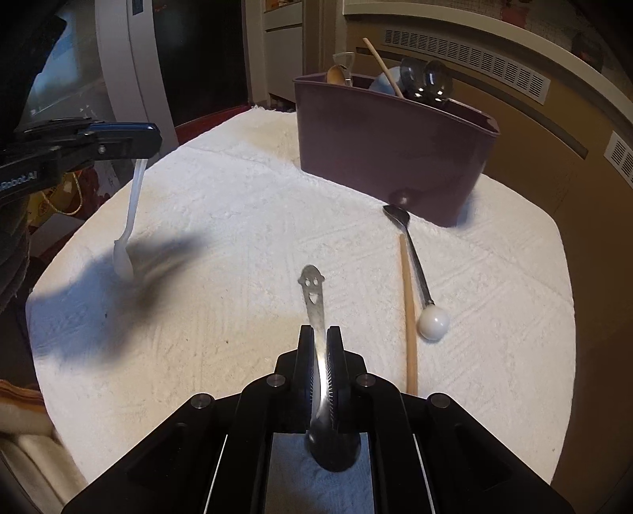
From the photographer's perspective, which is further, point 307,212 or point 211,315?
point 307,212

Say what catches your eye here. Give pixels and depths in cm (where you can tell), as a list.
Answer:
- wooden chopstick (408, 316): 15.5 cm
- white spoon (129, 222)
- bin (392, 150): 18.3 cm
- metal spoon (313, 293): 16.7 cm

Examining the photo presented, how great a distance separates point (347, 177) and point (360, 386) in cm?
20.4

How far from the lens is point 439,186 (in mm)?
181

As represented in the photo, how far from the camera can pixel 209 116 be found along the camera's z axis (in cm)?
180.9

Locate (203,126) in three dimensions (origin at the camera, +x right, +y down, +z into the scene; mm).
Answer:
(-976, -1213, 1662)

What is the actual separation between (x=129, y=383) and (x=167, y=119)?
0.930 m

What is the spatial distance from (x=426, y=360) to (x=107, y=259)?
11.75 inches

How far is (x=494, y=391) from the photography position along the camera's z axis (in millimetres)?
120

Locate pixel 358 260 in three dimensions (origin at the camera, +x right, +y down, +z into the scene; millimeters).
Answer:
(31, -6, 184)

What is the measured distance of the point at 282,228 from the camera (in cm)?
20.3

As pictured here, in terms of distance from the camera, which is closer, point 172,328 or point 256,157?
point 172,328

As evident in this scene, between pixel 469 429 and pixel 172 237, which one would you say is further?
pixel 172 237

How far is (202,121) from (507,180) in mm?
2302

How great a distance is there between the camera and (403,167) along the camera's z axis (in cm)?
18.8

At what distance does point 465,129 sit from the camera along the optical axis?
133 mm

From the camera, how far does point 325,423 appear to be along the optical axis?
0.371 ft

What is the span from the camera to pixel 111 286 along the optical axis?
164 millimetres
